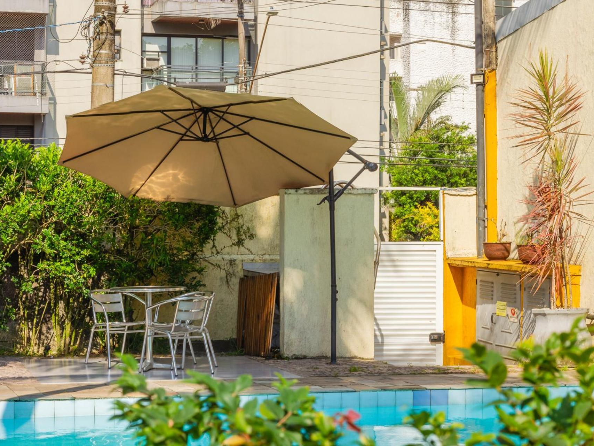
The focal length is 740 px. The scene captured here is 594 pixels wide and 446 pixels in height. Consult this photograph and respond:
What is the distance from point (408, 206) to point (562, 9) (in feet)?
49.6

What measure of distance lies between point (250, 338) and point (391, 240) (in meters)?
17.2

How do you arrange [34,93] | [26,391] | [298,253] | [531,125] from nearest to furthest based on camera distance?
[26,391] < [298,253] < [531,125] < [34,93]

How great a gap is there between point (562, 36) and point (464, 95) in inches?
1028

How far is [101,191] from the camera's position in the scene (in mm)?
8226

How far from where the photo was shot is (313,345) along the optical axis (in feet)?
27.4

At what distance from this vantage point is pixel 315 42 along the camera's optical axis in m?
27.1

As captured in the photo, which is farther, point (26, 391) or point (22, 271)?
point (22, 271)

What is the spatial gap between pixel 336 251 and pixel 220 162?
5.42ft

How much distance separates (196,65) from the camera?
92.4 feet

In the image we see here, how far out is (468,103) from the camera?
114 feet

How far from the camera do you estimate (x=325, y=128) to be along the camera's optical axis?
7.21m

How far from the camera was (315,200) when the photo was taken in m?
8.47

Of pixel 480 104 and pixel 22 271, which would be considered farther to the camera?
pixel 480 104

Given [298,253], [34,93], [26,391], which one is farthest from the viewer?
[34,93]

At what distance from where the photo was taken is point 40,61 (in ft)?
82.1

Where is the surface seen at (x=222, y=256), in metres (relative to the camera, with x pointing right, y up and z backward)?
(-0.96, -0.44, -9.59)

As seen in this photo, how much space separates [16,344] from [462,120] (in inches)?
1136

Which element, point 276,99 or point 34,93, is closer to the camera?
point 276,99

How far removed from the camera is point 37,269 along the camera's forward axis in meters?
8.11

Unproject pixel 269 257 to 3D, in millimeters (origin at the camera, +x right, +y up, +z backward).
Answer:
(-368, -457, -9789)

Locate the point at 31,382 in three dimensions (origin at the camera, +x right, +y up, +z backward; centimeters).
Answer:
(-233, -140, -651)

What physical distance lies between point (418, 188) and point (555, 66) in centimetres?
286
